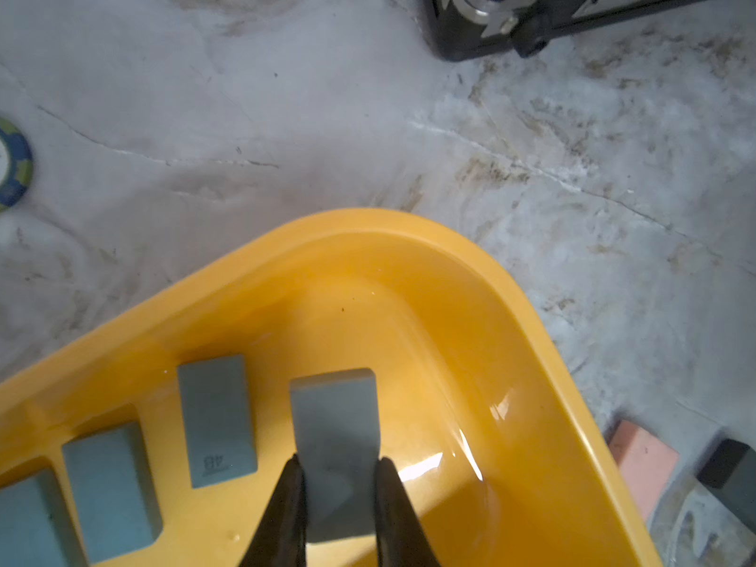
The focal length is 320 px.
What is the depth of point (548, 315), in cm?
14.9
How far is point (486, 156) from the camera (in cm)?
14.6
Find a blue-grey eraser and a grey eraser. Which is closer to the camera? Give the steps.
Blue-grey eraser: at (111, 483), depth ≈ 11.9 cm
Grey eraser: at (332, 400), depth ≈ 8.6 cm
Depths: 8.6 < 11.9
Closer to the camera: grey eraser
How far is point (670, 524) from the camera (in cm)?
15.4
